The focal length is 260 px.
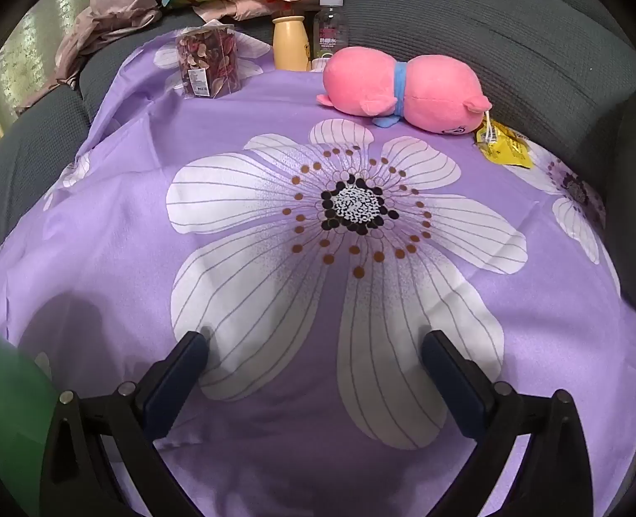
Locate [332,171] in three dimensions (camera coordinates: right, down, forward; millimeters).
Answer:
(10, -58, 164)

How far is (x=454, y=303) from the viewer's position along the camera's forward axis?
110 millimetres

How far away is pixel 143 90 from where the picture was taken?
11.00 inches

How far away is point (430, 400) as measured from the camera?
86 millimetres

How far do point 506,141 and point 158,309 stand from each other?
0.316 m

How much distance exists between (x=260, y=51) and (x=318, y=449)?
514 millimetres

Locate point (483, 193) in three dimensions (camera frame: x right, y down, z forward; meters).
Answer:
(0.130, -0.052, 0.166)

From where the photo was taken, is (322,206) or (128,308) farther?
(322,206)

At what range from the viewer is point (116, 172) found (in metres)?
0.169

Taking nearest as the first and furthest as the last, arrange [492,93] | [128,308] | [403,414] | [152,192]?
[403,414], [128,308], [152,192], [492,93]

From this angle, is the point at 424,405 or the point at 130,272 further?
the point at 130,272

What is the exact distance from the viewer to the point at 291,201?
0.146 m

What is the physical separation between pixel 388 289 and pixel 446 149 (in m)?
0.169

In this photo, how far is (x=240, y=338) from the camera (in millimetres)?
102

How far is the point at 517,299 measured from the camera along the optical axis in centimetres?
10.9

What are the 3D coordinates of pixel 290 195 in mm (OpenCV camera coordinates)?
(-16, -37, 148)

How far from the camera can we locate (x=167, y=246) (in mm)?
124

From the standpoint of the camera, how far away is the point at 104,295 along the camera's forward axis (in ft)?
0.349

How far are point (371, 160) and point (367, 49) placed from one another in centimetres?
12.3

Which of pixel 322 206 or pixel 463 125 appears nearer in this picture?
pixel 322 206

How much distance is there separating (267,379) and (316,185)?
0.374ft

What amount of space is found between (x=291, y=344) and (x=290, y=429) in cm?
3.6

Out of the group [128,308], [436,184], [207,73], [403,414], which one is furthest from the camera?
[207,73]
